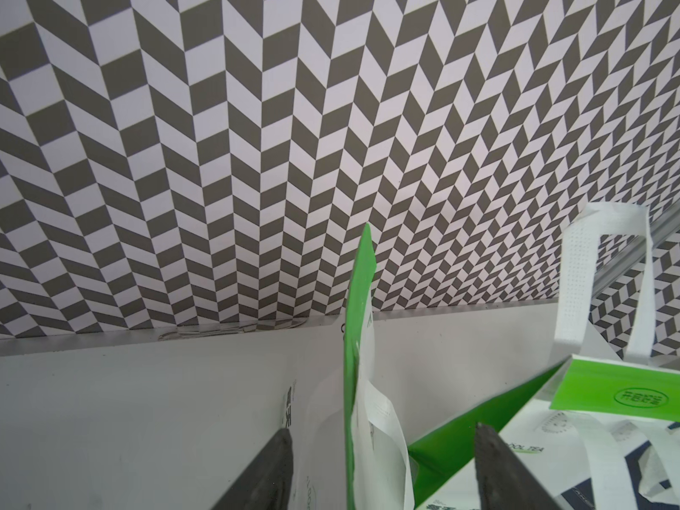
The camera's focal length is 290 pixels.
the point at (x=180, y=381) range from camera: 0.347 metres
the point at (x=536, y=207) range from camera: 0.403 metres
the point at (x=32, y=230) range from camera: 0.293 metres
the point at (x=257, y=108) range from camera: 0.257 metres
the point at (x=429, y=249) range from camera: 0.417 metres
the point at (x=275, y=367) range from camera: 0.378 metres
